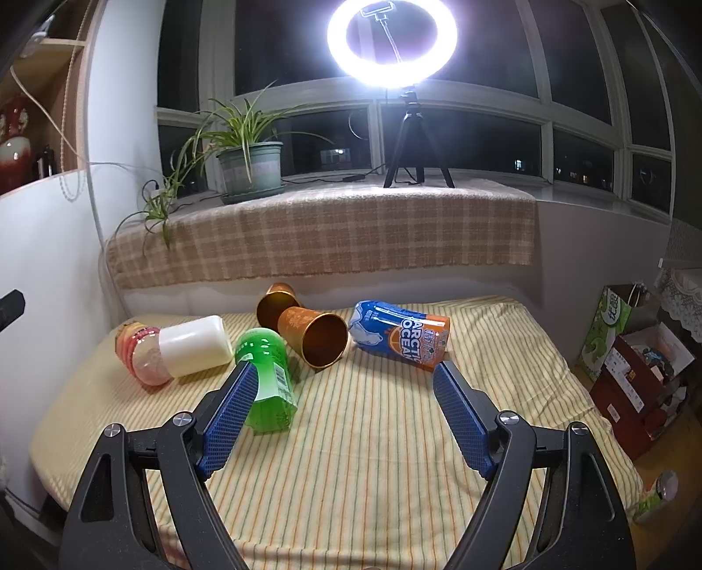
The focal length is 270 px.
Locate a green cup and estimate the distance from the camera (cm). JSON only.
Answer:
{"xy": [268, 377], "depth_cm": 24.9}

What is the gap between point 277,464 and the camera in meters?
0.213

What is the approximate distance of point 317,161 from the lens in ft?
3.542

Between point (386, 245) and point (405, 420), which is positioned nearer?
point (405, 420)

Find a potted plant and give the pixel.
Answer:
(249, 166)

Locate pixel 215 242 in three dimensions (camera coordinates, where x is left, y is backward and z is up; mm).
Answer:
(233, -438, 89)

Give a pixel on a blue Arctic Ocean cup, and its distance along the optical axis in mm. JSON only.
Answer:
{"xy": [403, 335], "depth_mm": 305}

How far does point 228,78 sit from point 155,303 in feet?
3.369

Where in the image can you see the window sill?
[336,188]

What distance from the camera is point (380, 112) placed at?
3.039 feet

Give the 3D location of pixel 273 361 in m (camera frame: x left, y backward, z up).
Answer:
(0.076, -0.274, -0.074)

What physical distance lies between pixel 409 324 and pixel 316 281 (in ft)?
0.688

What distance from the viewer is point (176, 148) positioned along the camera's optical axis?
76.2cm

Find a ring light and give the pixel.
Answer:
[393,44]

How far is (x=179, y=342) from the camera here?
29.9 centimetres

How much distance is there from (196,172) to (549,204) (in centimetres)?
121.7

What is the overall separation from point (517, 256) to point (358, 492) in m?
0.441

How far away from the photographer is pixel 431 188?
0.417 meters

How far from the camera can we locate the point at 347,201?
401 millimetres

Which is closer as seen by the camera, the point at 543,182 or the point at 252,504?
the point at 252,504

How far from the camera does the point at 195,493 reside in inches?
1.73

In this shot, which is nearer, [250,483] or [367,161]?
[250,483]

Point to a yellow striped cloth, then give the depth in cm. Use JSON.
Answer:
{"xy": [374, 461], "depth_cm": 21.2}
